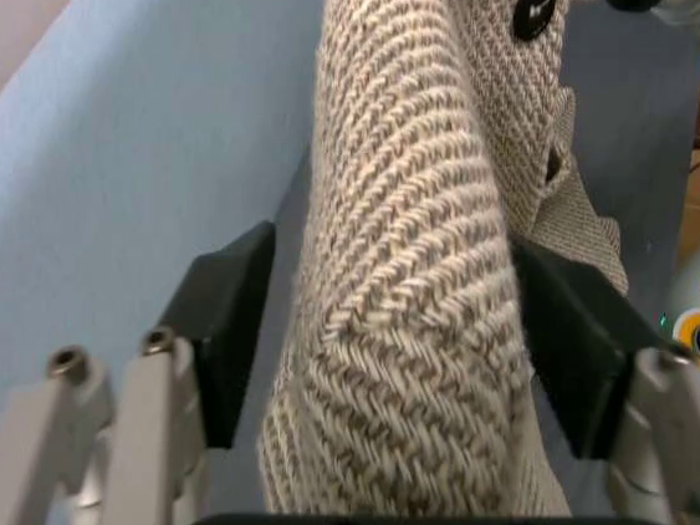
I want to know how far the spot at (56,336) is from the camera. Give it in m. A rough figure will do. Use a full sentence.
The spot at (56,336) sits 0.46m from the camera.
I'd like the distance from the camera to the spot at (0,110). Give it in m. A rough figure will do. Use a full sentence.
The range from the camera to the spot at (0,110) is 0.43m.
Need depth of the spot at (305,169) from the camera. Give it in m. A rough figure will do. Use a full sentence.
The range from the camera to the spot at (305,169) is 0.80m.
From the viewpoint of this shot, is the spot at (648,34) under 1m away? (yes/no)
Yes.
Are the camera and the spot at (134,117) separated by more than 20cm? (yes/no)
Yes.
